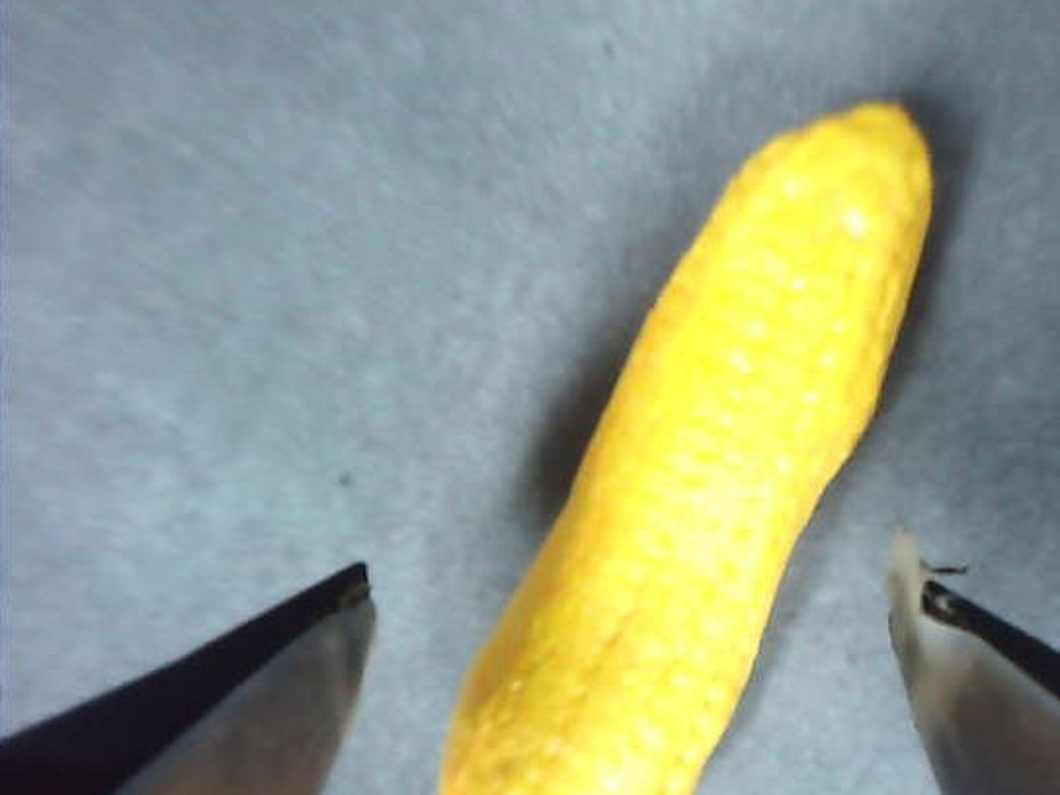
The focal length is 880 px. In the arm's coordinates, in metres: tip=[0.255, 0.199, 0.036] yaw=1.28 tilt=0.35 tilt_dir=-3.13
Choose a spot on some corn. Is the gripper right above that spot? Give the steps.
Corn: pixel (604, 688)
Where the gripper would land: (637, 587)
Offset right in the image ≈ -0.004 m
Offset up in the image ≈ -0.012 m
Image right, in the arm's axes = (cos(yaw), sin(yaw)) = (cos(1.28), sin(1.28)) = (0.287, 0.958)
Image up, in the arm's axes = (-sin(yaw), cos(yaw)) = (-0.958, 0.287)
Move = offset right × image right + offset up × image up = -0.004 × (0.287, 0.958) + (-0.012) × (-0.958, 0.287) = (0.010, -0.007) m
New position = tip + move = (0.255, 0.199) + (0.010, -0.007) = (0.265, 0.192) m
Distance to move = √(0.010² + (-0.007)²) = 0.012 m
Lined up (within 0.02 m)? 0.012 < 0.02, so yes
